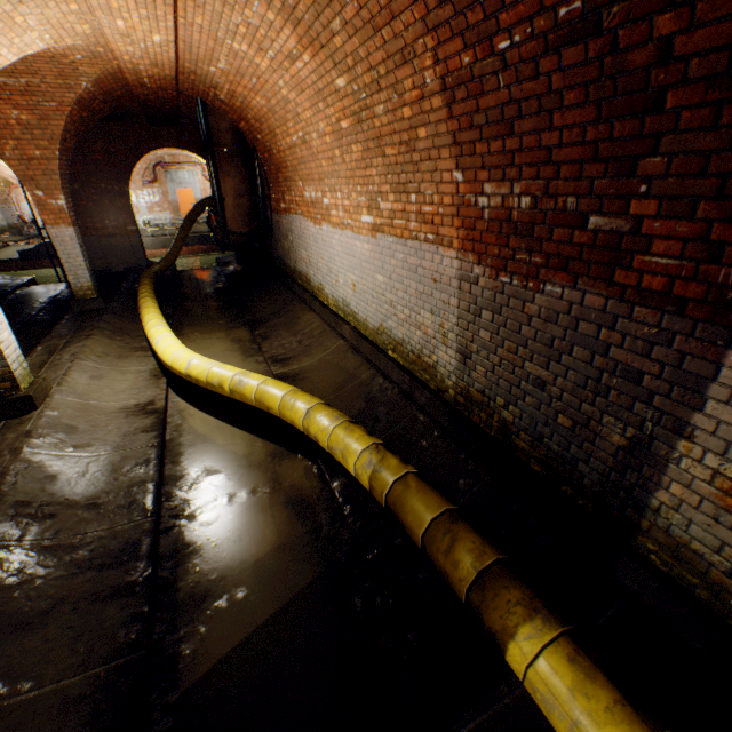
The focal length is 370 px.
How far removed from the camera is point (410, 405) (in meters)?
4.53

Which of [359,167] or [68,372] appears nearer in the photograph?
[359,167]

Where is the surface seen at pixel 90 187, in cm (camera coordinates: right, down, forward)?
(-867, -564, 1154)

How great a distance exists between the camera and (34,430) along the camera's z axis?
4.28 meters

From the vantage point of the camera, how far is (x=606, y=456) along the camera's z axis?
8.12 ft

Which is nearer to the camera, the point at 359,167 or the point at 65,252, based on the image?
the point at 359,167

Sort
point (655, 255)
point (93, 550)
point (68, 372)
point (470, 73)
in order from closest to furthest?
point (655, 255), point (470, 73), point (93, 550), point (68, 372)

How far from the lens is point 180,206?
82.5ft

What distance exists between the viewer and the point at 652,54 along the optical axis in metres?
1.64

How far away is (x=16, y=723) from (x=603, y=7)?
193 inches

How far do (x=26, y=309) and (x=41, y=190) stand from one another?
4754 millimetres

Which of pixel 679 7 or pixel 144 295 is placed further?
pixel 144 295

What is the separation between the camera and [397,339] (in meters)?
4.96

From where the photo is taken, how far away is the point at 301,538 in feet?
11.2

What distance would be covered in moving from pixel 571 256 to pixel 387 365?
3.09m

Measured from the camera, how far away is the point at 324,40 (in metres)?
3.56

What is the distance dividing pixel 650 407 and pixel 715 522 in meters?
0.66

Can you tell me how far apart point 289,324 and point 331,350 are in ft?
6.65

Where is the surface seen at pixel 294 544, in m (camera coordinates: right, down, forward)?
(-0.66, 1.64, 3.36)

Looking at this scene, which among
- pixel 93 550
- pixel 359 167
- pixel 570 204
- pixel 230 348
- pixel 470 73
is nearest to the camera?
pixel 570 204

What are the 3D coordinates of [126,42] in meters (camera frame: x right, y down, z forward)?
(-3.23, -4.36, 4.93)

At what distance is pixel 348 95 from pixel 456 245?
7.16 feet

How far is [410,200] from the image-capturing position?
3885 mm
